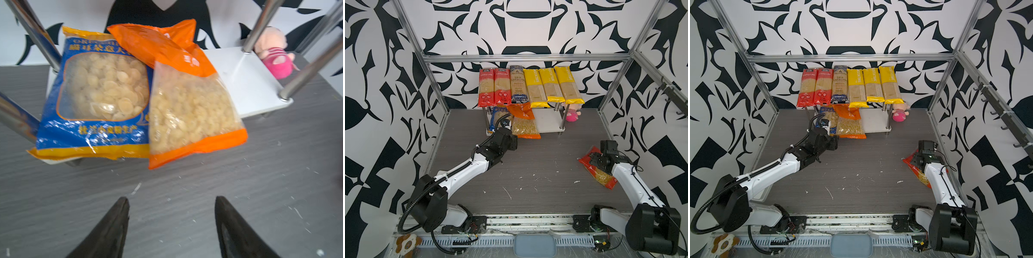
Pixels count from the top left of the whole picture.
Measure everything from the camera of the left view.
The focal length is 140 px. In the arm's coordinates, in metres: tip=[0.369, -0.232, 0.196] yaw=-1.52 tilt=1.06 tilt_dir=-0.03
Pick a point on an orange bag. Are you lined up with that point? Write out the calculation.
Orange bag: at (191, 104)
Where the gripper would land if it went straight down: (155, 219)
Gap right in the picture ≈ 0.041 m
Gap up in the picture ≈ 0.127 m
Picture right, in the arm's axes = (cos(yaw), sin(yaw)) = (cos(-1.52), sin(-1.52)) = (0.051, -0.999)
Picture up, in the arm's axes = (-sin(yaw), cos(yaw)) = (0.999, 0.051)
Move = gap right × picture right + gap up × picture up = 0.041 × (0.051, -0.999) + 0.127 × (0.999, 0.051) = (0.129, -0.034) m
Goal = tip + move = (0.369, -0.232) + (0.129, -0.034) = (0.498, -0.266) m
Length of the move = √(0.129² + (-0.034)²) = 0.133 m
Lined up (within 0.02 m)? 0.133 ≥ 0.02, so no
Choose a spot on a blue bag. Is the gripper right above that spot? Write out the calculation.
Blue bag: at (97, 93)
Where the gripper would land if it went straight down: (155, 219)
Gap right in the picture ≈ -0.101 m
Gap up in the picture ≈ 0.147 m
Picture right, in the arm's axes = (cos(yaw), sin(yaw)) = (cos(-1.52), sin(-1.52)) = (0.051, -0.999)
Picture up, in the arm's axes = (-sin(yaw), cos(yaw)) = (0.999, 0.051)
Move = gap right × picture right + gap up × picture up = -0.101 × (0.051, -0.999) + 0.147 × (0.999, 0.051) = (0.142, 0.108) m
Goal = tip + move = (0.369, -0.232) + (0.142, 0.108) = (0.511, -0.124) m
Length of the move = √(0.142² + 0.108²) = 0.178 m
Lined up (within 0.02 m)? 0.178 ≥ 0.02, so no
